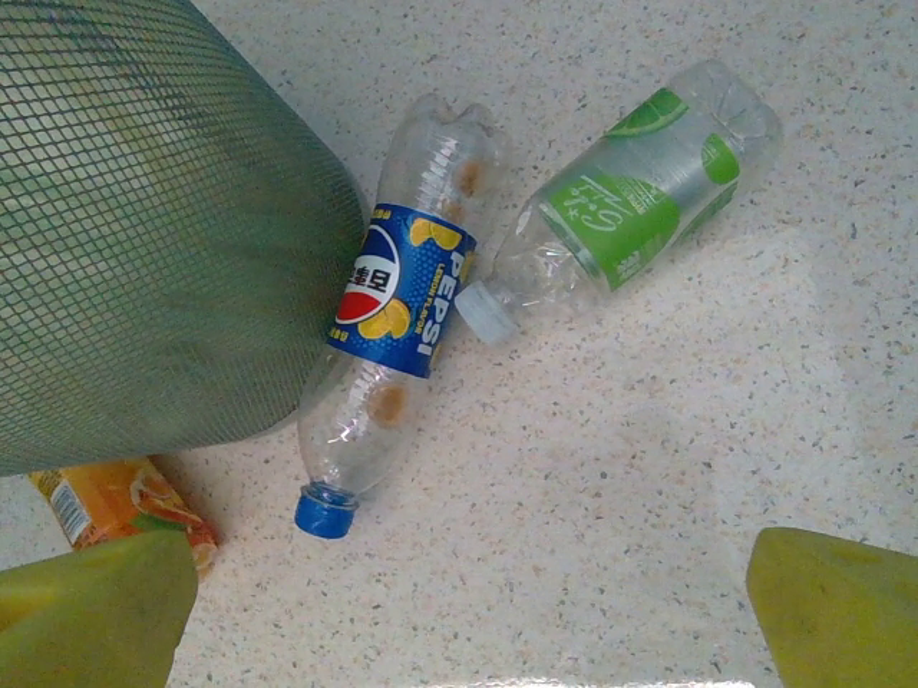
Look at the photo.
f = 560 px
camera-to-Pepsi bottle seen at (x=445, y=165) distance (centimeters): 27.7
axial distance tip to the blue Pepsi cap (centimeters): 15.2
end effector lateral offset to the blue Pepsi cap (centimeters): 7.1 to the left
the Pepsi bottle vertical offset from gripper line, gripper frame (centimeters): 3.1 up
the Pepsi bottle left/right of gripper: left
